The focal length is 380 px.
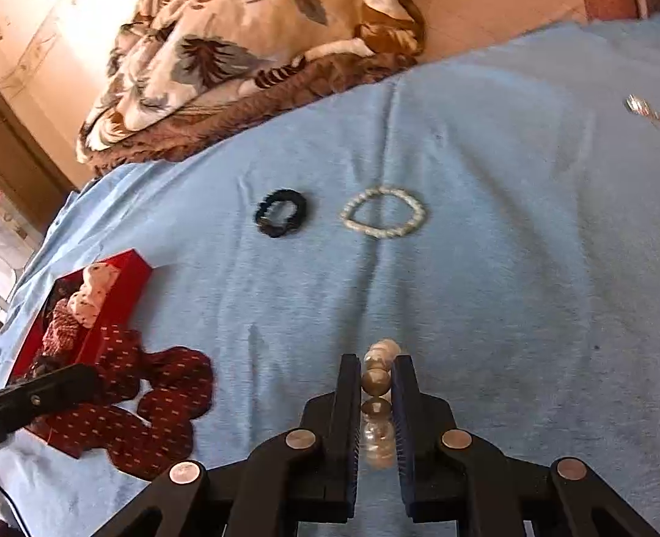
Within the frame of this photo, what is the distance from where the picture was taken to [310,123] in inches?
17.96

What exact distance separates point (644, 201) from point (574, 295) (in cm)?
8.9

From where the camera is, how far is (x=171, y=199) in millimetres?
515

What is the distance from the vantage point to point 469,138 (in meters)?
0.291

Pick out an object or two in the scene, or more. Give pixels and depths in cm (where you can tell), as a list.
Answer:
- red jewelry box (123, 285): 36.6 cm
- large pearl bracelet (378, 383)
- black bead bracelet (280, 212)
- floral blanket (267, 4): 40.9 cm
- small pearl bracelet (384, 213)

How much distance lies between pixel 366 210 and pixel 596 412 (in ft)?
0.719

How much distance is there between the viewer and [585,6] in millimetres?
335

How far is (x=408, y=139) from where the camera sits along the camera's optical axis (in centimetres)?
33.1

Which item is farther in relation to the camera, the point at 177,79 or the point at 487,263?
the point at 177,79

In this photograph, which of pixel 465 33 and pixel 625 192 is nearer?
pixel 625 192

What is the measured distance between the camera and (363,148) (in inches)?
13.94

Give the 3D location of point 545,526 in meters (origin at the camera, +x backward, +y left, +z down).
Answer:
(-0.056, -0.044, 0.056)

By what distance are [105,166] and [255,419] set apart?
2.734 feet

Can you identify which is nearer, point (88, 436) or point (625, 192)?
point (88, 436)

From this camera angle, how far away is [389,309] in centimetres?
22.5

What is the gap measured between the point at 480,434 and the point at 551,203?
6.04 inches

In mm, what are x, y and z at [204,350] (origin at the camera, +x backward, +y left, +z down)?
(-281, 100, 64)

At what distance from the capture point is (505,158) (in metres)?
0.256
